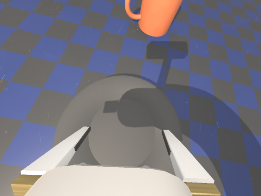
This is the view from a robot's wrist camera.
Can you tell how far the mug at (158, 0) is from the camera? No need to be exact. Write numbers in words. Eighteen centimetres.
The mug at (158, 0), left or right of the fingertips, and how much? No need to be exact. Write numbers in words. Right five centimetres.
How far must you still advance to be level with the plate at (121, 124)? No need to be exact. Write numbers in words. Four centimetres.
